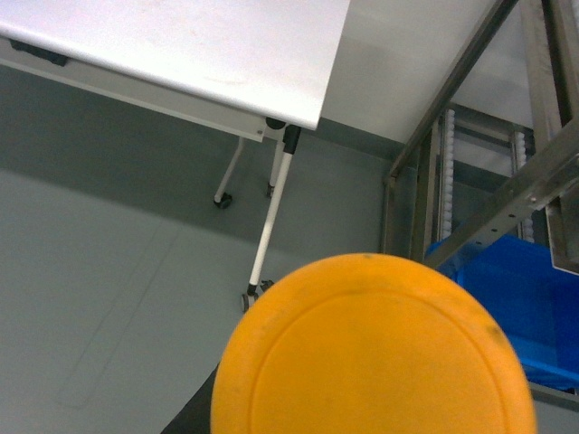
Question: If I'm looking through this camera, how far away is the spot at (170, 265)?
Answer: Approx. 113.8 centimetres

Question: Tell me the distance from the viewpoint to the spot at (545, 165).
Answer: Approx. 56.9 centimetres

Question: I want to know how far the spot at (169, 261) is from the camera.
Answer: Approx. 114.3 centimetres

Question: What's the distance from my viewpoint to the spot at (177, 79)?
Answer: Approx. 54.6 centimetres

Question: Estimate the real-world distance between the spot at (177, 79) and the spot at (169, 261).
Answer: Approx. 71.8 centimetres

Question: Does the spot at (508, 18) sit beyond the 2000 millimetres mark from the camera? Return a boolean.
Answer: False

